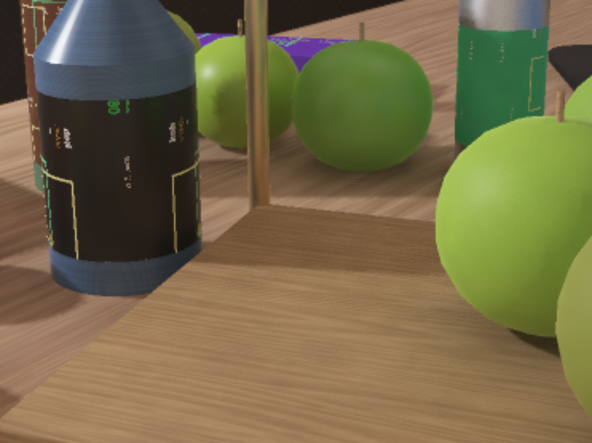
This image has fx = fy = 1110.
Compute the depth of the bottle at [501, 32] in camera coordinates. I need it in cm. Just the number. 57.4
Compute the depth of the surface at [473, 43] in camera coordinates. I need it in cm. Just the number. 58.4
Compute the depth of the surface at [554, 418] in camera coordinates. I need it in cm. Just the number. 32.6
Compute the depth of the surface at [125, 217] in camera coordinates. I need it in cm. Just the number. 44.1
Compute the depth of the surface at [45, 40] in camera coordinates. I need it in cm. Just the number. 43.7
